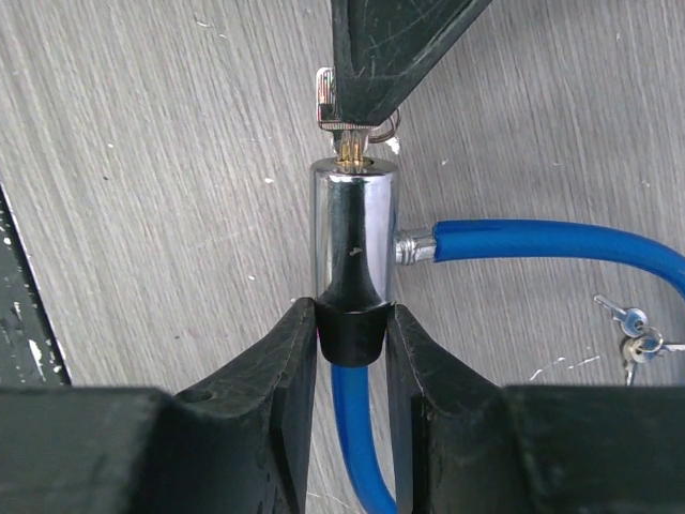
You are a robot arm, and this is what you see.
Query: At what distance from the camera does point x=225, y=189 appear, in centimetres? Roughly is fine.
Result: 23 cm.
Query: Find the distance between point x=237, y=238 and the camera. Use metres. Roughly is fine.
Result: 0.23 m.
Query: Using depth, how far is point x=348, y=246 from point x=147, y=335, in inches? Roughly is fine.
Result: 6 in.
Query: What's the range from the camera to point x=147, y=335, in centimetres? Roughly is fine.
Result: 24 cm.
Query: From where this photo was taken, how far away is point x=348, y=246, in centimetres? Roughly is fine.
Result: 12 cm.
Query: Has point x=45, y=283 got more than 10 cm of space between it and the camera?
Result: Yes.
